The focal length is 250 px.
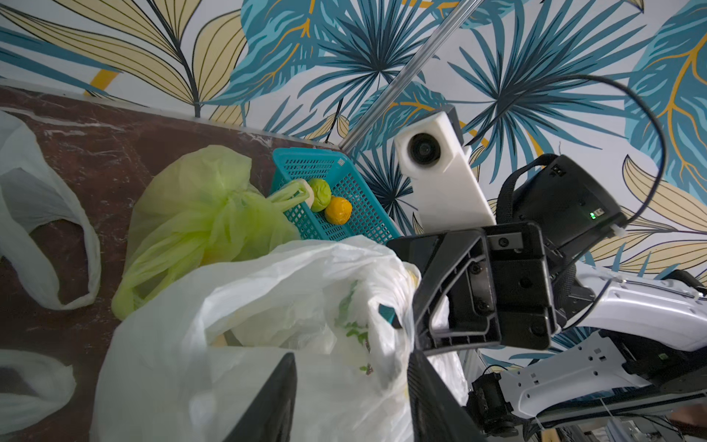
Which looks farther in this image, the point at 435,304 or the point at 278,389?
the point at 435,304

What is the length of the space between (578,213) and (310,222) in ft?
1.076

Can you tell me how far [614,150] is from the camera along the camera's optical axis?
0.586 meters

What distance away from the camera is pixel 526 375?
1.457ft

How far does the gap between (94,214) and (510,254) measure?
1.426ft

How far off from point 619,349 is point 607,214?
1.066 ft

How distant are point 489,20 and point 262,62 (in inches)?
25.26

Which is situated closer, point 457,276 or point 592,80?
point 457,276

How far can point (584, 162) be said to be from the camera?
2.022ft

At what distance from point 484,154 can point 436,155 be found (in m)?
0.678

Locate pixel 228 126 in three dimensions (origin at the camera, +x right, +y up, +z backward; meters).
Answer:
(-0.290, 0.203, -0.578)

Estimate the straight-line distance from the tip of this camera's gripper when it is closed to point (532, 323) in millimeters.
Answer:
117

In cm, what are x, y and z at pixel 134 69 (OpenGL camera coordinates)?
(-35.1, 22.7, -39.7)

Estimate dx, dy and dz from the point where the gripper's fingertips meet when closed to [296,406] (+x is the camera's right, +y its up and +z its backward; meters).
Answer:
(-0.024, -0.023, -0.008)

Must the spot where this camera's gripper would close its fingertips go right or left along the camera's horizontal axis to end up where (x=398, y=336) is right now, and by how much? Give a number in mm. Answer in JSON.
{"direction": "right", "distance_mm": 20}

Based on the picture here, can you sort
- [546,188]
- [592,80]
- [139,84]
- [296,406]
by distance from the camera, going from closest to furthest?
[296,406], [546,188], [139,84], [592,80]

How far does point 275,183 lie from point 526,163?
66.4cm

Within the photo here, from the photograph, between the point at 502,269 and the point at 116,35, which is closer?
the point at 502,269

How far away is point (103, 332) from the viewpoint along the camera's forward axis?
249 mm

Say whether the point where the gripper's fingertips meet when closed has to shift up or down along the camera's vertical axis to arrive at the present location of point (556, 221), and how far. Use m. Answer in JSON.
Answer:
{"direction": "up", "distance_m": 0.050}

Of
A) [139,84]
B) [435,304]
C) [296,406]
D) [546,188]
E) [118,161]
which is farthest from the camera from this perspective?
[139,84]

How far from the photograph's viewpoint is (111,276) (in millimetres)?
276

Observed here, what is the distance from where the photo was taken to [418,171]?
6.60 inches

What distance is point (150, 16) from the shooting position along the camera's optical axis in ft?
1.179

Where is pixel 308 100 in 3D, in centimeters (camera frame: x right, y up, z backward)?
(-12.3, 30.7, -67.9)

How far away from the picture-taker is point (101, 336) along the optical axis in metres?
0.247

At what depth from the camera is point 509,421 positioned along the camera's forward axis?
0.448 m
